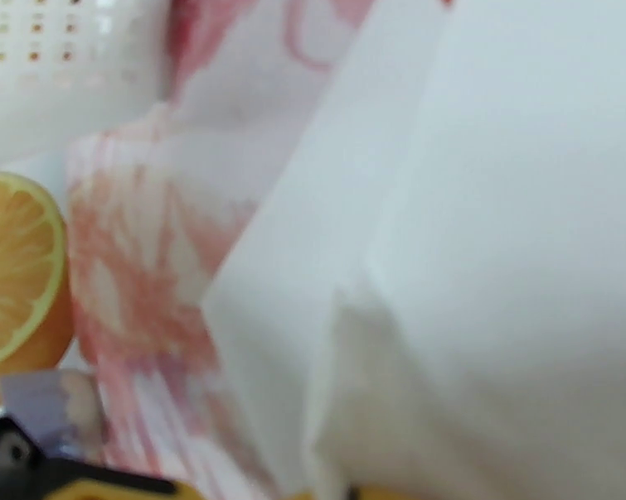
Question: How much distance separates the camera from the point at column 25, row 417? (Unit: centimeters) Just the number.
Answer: 41.6

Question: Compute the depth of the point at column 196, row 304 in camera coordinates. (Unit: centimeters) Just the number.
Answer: 21.0

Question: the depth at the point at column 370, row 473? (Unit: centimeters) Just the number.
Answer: 8.3

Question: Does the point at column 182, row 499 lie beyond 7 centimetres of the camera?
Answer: yep

